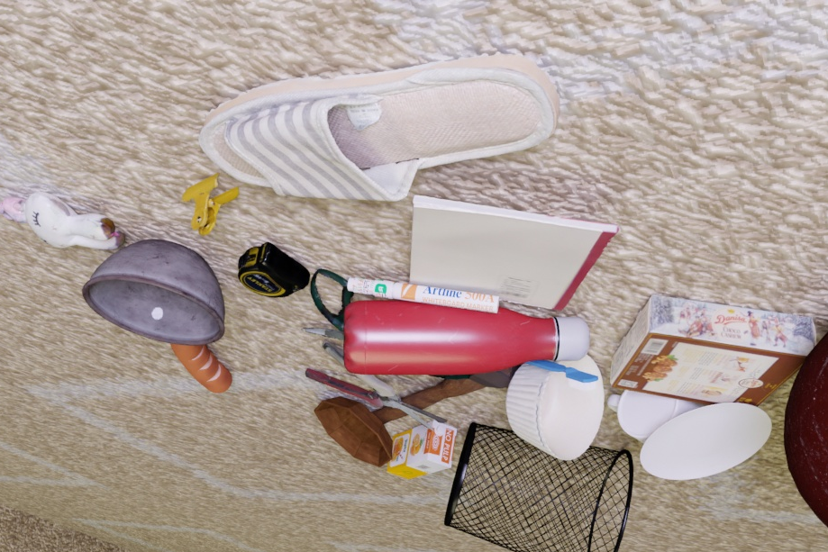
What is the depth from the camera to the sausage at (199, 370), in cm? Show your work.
Edges: (178, 344), (222, 392)
Real size across the line of sight ≈ 8.4 cm
Size in pixels = √((222 - 178)² + (392 - 344)²) = 65 px
Focal length ≈ 830 px
Depth = focal length · real size / size in pixels = 830 · 8.4 / 65 = 107.3 cm
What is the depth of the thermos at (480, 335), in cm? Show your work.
Edges: (343, 335), (588, 342)
Real size across the line of sight ≈ 24.0 cm
Size in pixels = √((588 - 343)² + (342 - 335)²) = 245 px
Depth = focal length · real size / size in pixels = 830 · 24.0 / 245 = 81.3 cm
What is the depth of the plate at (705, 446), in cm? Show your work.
Edges: (640, 462), (771, 419)
Real size across the line of sight ≈ 14.4 cm
Size in pixels = √((771 - 640)² + (462 - 419)²) = 138 px
Depth = focal length · real size / size in pixels = 830 · 14.4 / 138 = 86.6 cm
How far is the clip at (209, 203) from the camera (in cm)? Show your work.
Edges: (237, 186), (200, 234)
Real size across the line of sight ≈ 5.2 cm
Size in pixels = √((237 - 200)² + (234 - 186)²) = 61 px
Depth = focal length · real size / size in pixels = 830 · 5.2 / 61 = 70.8 cm
